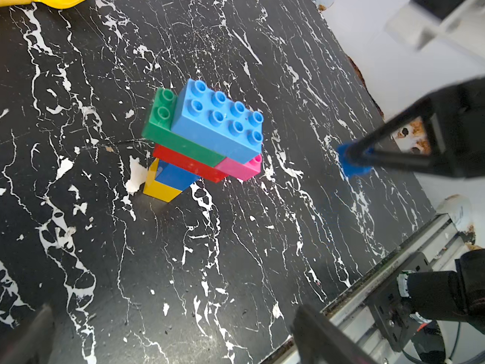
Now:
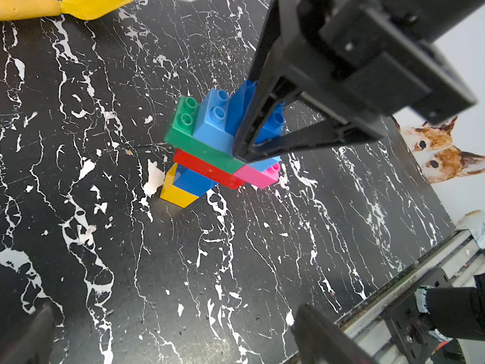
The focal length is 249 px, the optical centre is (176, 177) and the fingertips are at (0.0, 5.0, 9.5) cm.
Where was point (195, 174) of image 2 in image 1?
[177, 169]
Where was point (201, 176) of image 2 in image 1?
[184, 171]
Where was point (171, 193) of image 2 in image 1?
[154, 188]
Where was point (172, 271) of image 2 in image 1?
[157, 270]
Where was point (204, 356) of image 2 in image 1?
[191, 354]
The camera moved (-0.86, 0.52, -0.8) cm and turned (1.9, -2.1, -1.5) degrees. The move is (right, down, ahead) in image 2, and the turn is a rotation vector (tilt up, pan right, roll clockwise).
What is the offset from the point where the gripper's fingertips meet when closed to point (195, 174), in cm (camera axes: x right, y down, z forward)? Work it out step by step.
Same point in image 1: (177, 169)
Lens distortion: small
With the camera's turn undone = (177, 169) rotated by (-1.9, 2.1, 1.5) degrees = (186, 177)
Parallax in x = 186 - 195 = -9 px, too small to triangulate
Estimated depth ≈ 22.3 cm
Right of the camera = (x - centre x) · depth / focal length = (195 - 176) · 22.3 / 249 = 1.7 cm
Down from the camera = (y - centre y) · depth / focal length = (174 - 177) · 22.3 / 249 = -0.3 cm
Offset = (right, down, depth) - fingertips = (1.7, -0.3, 22.3) - (0.0, 5.0, 9.5) = (1.7, -5.3, 12.8) cm
Between the fingers? no
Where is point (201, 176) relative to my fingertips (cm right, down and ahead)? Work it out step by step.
Same point in image 1: (184, 171)
Lens distortion: small
With the camera's turn undone = (184, 171) rotated by (-1.9, 2.1, 1.5) degrees = (193, 180)
Parallax in x = 193 - 201 = -8 px, too small to triangulate
Estimated depth ≈ 22.3 cm
Right of the camera = (x - centre x) · depth / focal length = (201 - 176) · 22.3 / 249 = 2.2 cm
Down from the camera = (y - centre y) · depth / focal length = (176 - 177) · 22.3 / 249 = -0.1 cm
Offset = (right, down, depth) - fingertips = (2.2, -0.1, 22.3) - (0.0, 5.0, 9.5) = (2.2, -5.1, 12.8) cm
Between the fingers? no
